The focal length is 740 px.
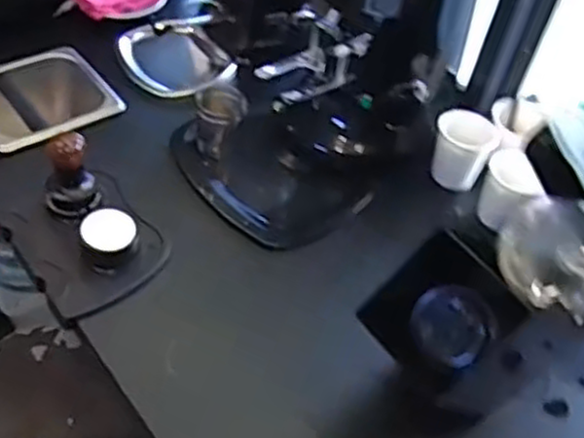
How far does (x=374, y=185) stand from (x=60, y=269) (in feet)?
1.285

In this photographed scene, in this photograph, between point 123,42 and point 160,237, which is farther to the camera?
point 123,42

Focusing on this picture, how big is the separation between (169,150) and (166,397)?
347mm

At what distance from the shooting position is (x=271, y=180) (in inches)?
57.76

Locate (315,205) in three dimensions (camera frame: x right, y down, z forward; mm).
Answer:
(30, -17, 946)

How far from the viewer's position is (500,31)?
0.956 m

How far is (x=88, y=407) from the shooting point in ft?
5.519

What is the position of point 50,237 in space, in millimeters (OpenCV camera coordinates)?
(-274, 20, 829)

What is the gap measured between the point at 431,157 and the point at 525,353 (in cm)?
28.0

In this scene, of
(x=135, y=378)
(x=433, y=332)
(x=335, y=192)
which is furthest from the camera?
(x=335, y=192)

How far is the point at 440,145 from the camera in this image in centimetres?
92.5

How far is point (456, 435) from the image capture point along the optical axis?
711 millimetres

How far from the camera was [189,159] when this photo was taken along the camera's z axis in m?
0.957

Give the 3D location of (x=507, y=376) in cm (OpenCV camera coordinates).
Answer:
(22.2, 16.2, 77.0)

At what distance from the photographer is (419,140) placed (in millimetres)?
943

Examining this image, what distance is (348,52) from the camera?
32.80 inches

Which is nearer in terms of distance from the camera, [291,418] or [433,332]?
[433,332]

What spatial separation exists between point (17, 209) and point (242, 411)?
35.3 cm

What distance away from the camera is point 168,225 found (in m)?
0.853

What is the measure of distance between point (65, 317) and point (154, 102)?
372mm

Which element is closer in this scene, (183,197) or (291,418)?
(291,418)

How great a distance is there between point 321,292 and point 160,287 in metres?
0.176

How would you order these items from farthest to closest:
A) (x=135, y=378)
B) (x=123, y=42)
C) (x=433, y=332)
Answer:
(x=123, y=42) > (x=135, y=378) > (x=433, y=332)
